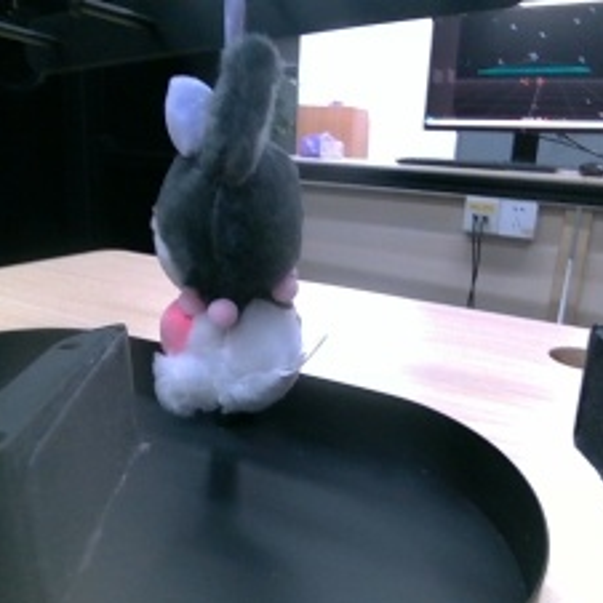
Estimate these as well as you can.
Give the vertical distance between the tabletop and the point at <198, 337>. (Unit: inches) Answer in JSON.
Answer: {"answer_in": 3}
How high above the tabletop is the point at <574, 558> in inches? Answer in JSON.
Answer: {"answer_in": 0}
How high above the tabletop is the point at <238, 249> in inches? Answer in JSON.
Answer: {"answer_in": 4}
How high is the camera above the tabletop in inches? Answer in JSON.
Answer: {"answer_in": 5}
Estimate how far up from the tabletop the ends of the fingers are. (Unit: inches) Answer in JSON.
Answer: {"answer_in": 4}
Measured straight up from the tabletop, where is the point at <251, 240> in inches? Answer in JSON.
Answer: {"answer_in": 4}
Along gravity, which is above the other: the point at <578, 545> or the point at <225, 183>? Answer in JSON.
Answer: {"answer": "point at <225, 183>"}
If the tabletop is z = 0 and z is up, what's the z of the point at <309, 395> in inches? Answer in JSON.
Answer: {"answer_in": 1}
